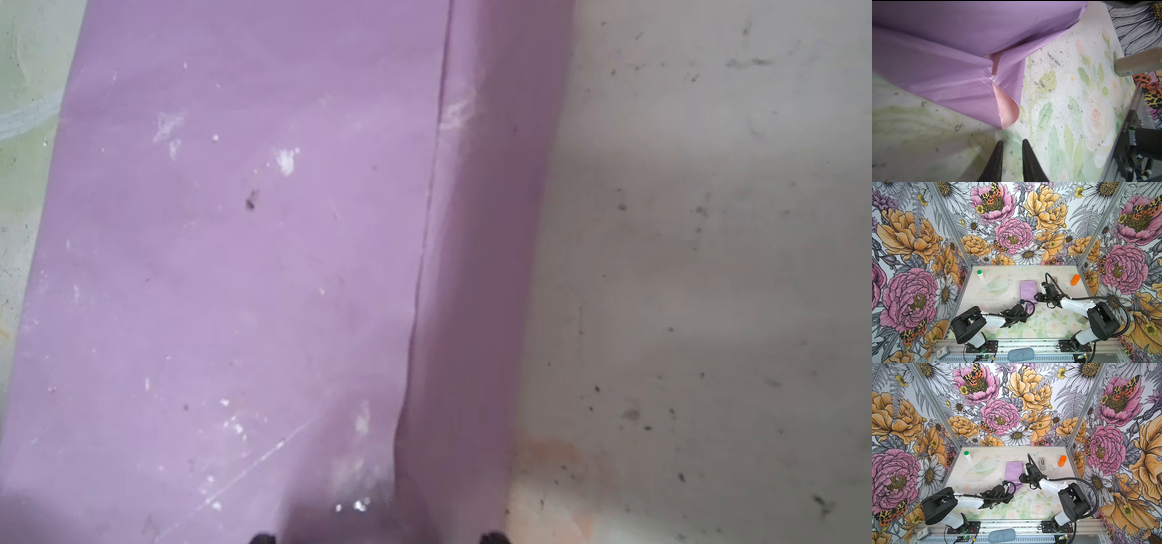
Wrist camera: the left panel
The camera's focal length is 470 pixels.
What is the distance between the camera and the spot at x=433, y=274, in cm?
About 8.7 centimeters.
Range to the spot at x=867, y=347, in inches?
About 5.1 inches.
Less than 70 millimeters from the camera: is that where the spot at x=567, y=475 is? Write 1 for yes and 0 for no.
0
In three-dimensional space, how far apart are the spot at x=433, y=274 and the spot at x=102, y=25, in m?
About 0.138 meters.
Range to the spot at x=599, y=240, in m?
About 0.154 meters.
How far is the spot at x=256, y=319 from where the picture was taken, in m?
About 0.101 meters.
